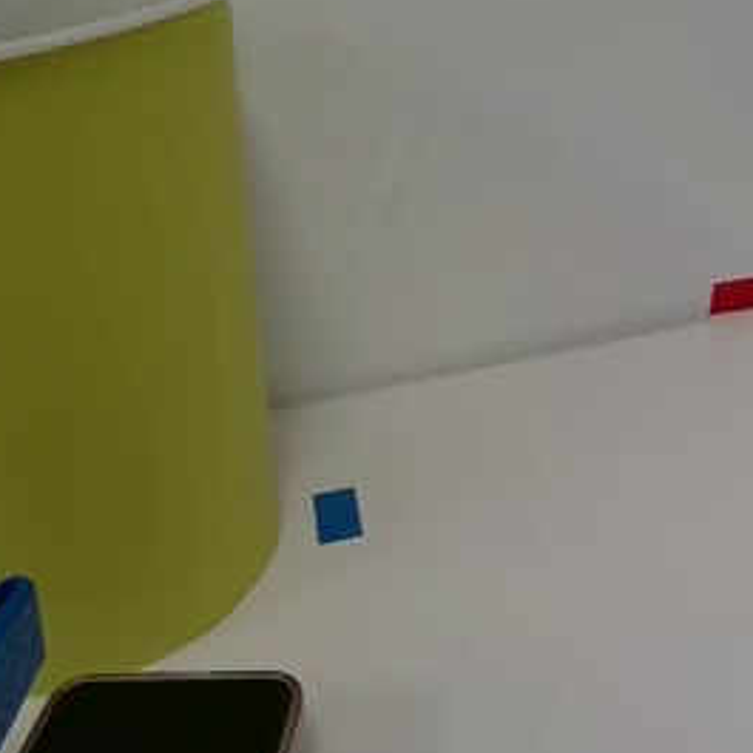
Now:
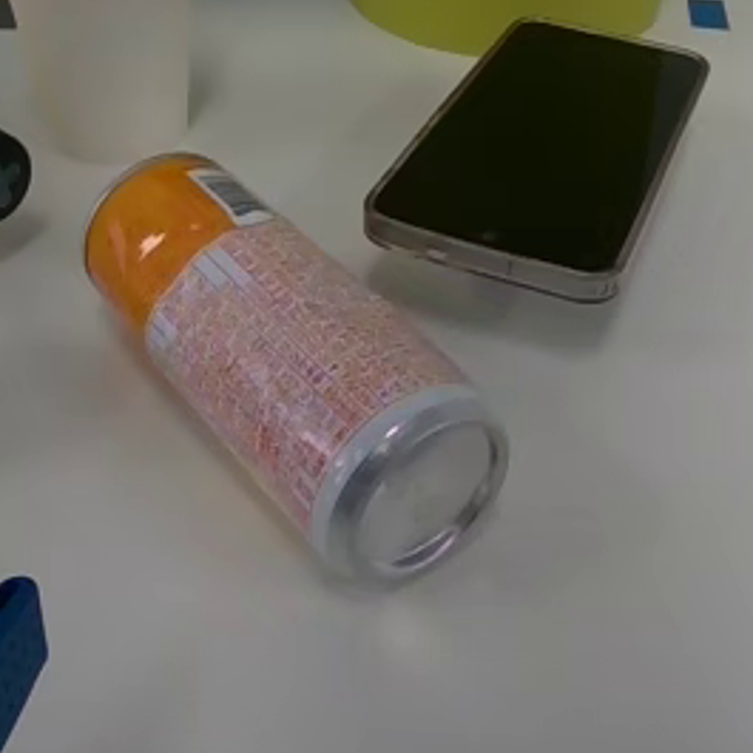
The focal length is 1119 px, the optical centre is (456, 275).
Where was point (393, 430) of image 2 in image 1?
out of view
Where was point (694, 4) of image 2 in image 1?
[321, 504]
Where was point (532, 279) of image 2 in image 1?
out of view
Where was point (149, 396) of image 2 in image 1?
out of view
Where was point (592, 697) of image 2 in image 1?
out of view
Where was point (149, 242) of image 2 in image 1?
out of view
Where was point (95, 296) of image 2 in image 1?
out of view
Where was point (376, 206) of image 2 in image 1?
out of view
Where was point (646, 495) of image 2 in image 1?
out of view
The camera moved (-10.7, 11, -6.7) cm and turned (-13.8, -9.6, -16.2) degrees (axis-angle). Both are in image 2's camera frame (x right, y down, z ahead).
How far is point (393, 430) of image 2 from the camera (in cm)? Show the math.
Same point in image 1: out of view, so can't triangulate
Estimated depth ~ 24.2 cm
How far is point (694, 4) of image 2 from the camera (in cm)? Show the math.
Same point in image 1: (321, 504)
Lens distortion: small
With the camera's turn undone = (321, 504) rotated by (13.8, 9.6, 16.2) degrees = (489, 214)
Parallax in y = 214 - 4 = 210 px
Pixels from centre = 214 - 275 = -61 px
Depth = (focal length * move down - pixels from centre * move ahead) / parallax = (1119 * 11 - (-61) * (-6.7)) / 210 = (12309 - 408.7) / 210 = 11900.3 / 210 = 56.7 cm
